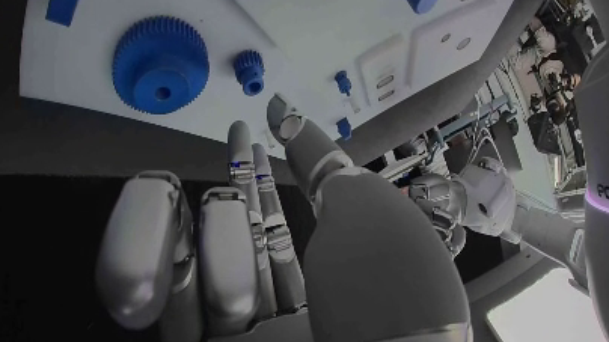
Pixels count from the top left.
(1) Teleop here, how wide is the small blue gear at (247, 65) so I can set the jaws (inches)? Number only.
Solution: 0.7
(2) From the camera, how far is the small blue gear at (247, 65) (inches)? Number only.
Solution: 4.6
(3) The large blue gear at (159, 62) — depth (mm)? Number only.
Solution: 77
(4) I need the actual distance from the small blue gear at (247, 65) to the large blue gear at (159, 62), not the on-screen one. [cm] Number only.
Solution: 5.5
